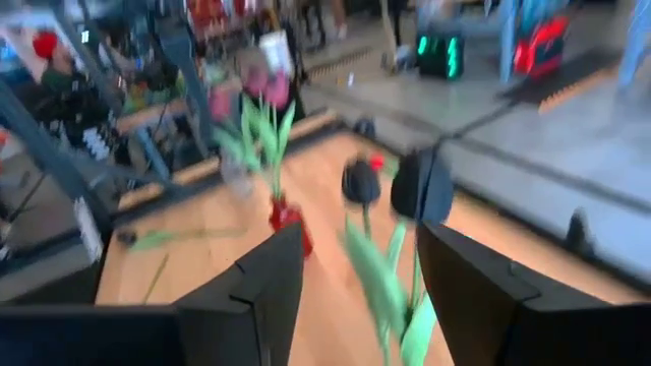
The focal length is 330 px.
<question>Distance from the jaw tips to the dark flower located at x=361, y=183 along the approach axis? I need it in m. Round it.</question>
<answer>about 0.16 m</answer>
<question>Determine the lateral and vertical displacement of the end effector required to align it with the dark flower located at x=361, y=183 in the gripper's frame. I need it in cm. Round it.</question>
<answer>right by 2 cm, then down by 4 cm</answer>
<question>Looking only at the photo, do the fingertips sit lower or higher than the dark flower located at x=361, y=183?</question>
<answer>lower</answer>
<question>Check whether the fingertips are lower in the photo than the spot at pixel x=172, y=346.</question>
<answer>no</answer>
